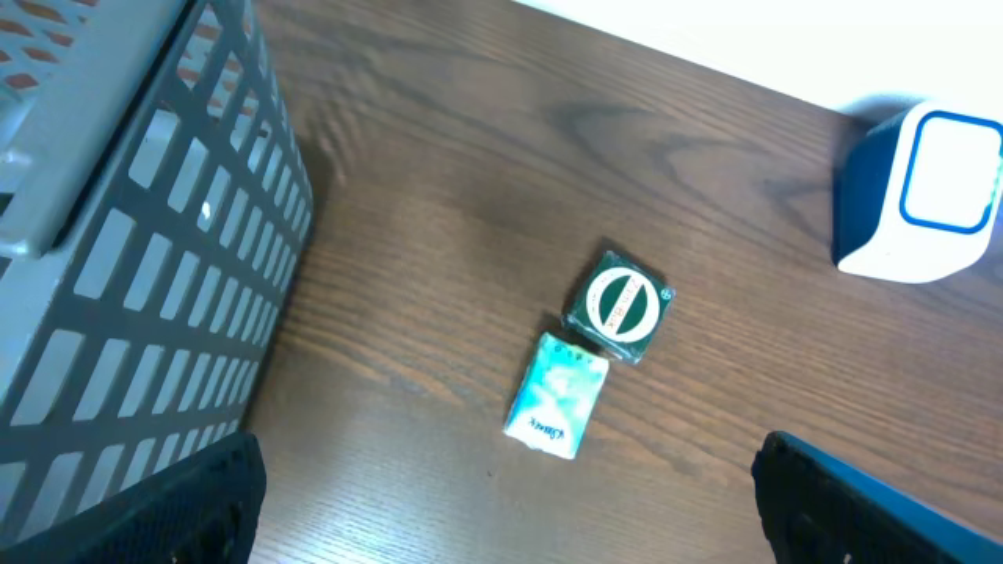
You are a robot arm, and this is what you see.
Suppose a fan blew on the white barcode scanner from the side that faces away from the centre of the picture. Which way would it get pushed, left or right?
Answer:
left
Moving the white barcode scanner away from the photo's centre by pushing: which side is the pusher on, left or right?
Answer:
left
